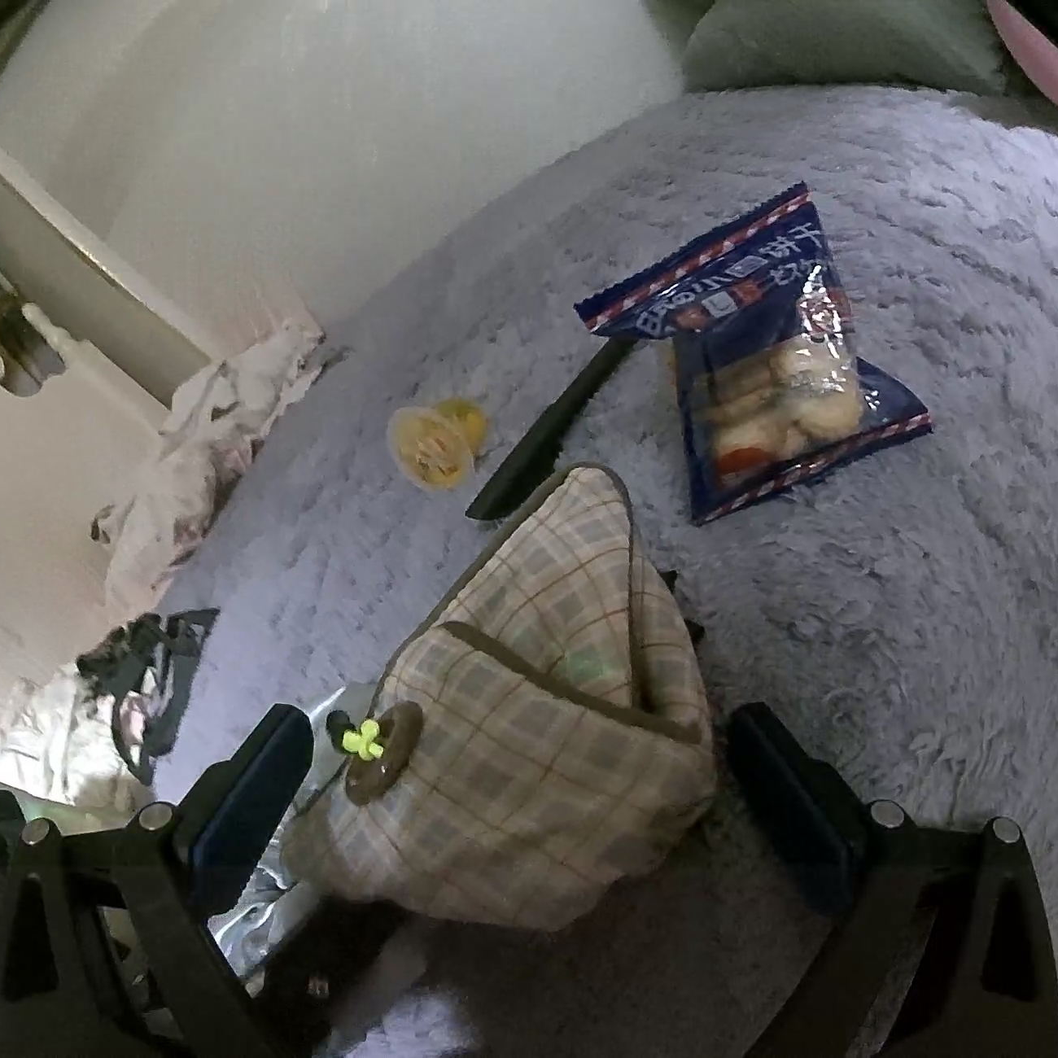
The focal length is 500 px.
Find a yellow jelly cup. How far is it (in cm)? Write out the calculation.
Position in the image: (438, 444)
Edges: (394, 455), (486, 434)
Span in the image = sqrt((486 - 394)^2 + (455 - 434)^2) = 94 px
True span: about 4.4 cm
Depth = focal length * true span / span in the image = 500 * 4.4 / 94 = 23.4 cm
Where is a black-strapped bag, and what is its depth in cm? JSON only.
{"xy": [145, 692], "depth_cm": 40.9}
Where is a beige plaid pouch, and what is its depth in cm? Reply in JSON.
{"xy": [544, 709], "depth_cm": 9.0}
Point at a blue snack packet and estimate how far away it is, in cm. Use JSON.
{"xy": [755, 359], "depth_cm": 11.2}
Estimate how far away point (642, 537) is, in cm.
14.6
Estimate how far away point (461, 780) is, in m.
0.089
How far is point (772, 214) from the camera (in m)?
0.096
